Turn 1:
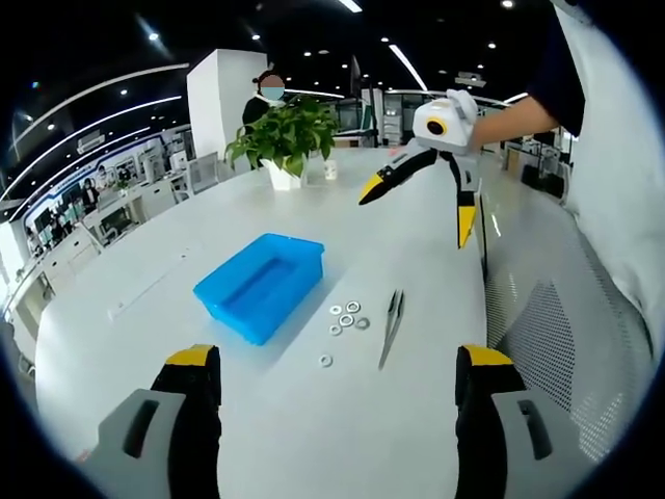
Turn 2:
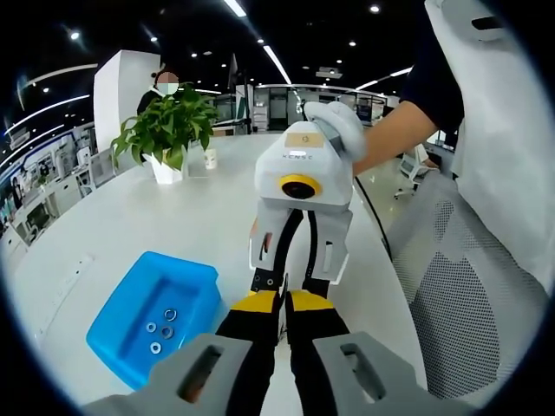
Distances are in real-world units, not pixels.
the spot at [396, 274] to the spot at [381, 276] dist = 5.4 centimetres.
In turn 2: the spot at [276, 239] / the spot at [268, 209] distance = 2.9 centimetres.
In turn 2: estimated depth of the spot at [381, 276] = 23.3 centimetres.
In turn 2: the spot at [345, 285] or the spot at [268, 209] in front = The spot at [268, 209].
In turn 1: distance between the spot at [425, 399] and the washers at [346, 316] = 14.3 centimetres.
